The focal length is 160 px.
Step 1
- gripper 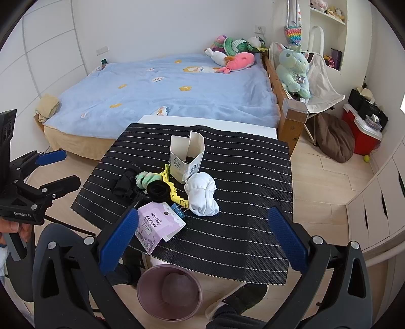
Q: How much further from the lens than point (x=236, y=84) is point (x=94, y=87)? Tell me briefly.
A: Looks like 0.259 m.
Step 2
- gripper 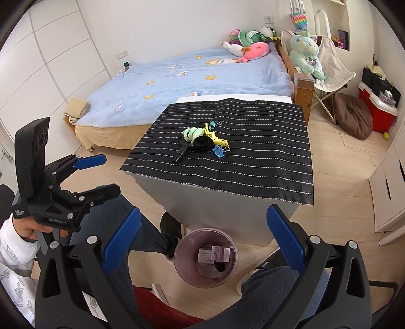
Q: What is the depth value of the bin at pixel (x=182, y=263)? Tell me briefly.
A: About 0.474 m from the camera.
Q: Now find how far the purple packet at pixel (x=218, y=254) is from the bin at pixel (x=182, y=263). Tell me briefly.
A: The distance is about 0.148 m.
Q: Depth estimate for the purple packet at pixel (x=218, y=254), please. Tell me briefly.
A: That's 0.539 m.
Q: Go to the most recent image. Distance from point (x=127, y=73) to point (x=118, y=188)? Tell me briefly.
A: 1.948 m or so.
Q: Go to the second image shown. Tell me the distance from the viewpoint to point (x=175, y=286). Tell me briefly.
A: It's 0.540 m away.
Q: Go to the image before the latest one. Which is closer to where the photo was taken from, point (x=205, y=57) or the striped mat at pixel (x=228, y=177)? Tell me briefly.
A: The closer one is the striped mat at pixel (x=228, y=177).
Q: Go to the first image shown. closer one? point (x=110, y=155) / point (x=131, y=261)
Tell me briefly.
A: That would be point (x=110, y=155).
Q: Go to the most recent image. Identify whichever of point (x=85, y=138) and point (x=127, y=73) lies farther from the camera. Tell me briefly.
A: Point (x=127, y=73) lies farther out.
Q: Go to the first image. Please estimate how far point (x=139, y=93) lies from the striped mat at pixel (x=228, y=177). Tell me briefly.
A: I'd say 0.745 m.
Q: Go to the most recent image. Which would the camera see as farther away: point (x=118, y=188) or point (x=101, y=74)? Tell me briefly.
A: Point (x=101, y=74) is the more distant one.
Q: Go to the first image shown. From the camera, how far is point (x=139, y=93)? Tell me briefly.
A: Around 0.756 m.
